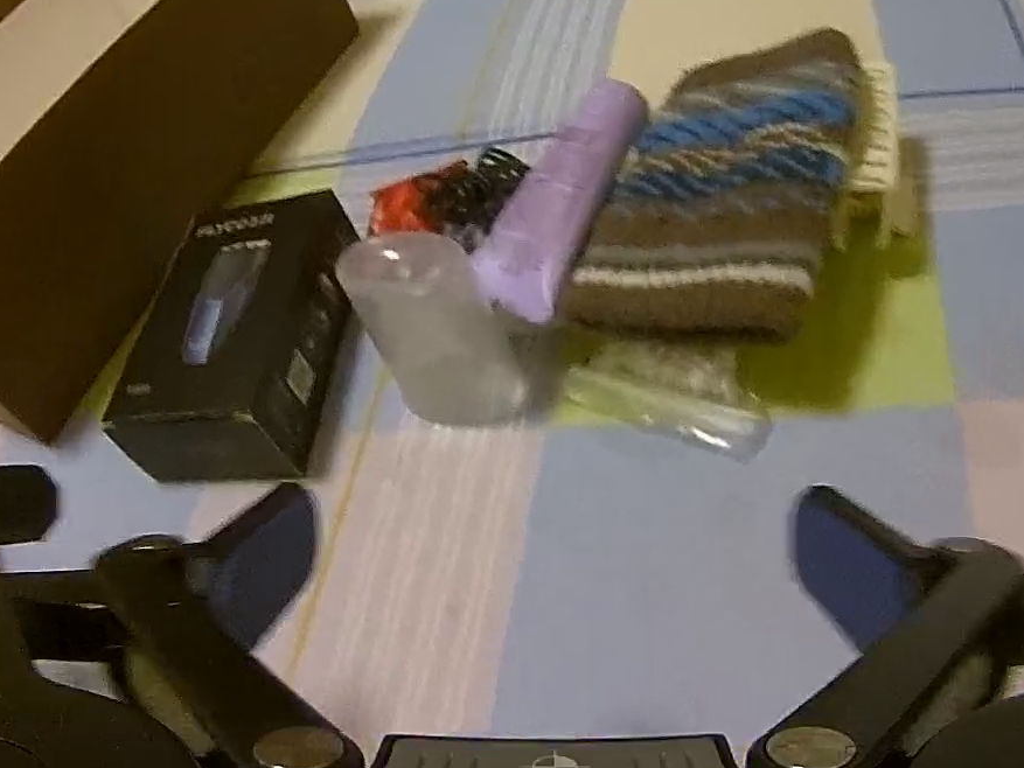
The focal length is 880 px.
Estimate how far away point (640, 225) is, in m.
0.31
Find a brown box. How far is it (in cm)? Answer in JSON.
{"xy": [1, 231], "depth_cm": 34.2}
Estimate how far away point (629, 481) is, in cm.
29.5
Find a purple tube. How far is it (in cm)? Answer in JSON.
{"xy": [540, 231], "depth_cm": 32.8}
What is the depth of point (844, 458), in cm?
27.9
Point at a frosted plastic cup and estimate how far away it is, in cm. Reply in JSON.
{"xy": [441, 342], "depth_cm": 30.2}
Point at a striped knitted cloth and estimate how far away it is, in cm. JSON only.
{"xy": [715, 225], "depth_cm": 29.6}
